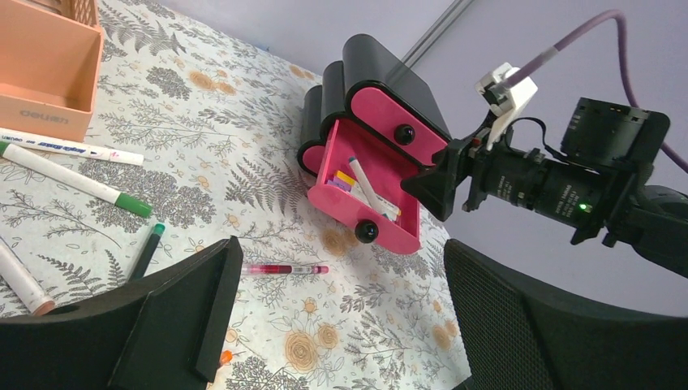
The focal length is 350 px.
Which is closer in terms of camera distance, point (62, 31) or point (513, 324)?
point (513, 324)

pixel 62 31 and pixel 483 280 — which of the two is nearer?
pixel 483 280

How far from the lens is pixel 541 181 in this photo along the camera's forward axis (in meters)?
0.348

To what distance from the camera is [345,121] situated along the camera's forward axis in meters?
0.520

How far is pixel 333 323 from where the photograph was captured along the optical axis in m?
0.405

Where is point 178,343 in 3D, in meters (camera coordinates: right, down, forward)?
(-0.045, 0.039, 0.093)

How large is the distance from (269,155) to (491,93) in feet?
1.052

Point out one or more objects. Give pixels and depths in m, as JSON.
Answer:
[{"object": "red pen", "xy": [285, 268], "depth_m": 0.398}]

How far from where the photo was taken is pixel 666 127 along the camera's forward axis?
0.996 ft

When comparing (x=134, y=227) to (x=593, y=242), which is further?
(x=593, y=242)

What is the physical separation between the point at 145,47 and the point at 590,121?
552 millimetres

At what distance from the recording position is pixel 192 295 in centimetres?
10.2

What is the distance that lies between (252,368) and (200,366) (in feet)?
0.764

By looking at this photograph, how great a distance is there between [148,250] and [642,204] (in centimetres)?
44.2

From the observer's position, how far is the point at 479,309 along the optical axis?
0.356ft

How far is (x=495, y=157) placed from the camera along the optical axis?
37.2 centimetres

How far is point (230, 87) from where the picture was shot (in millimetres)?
564

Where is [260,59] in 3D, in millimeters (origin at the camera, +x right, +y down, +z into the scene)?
(-171, -276, 692)
